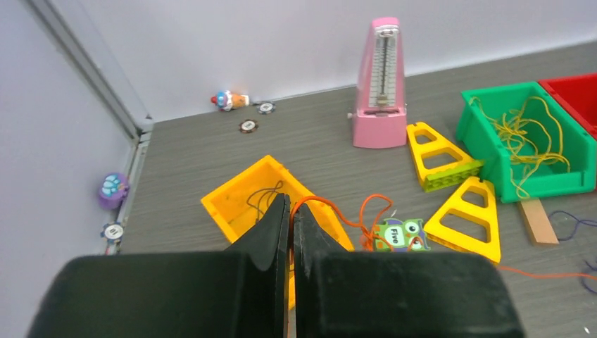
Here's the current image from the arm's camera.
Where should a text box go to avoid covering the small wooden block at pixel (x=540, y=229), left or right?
left
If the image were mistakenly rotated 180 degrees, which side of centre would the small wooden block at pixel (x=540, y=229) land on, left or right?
left
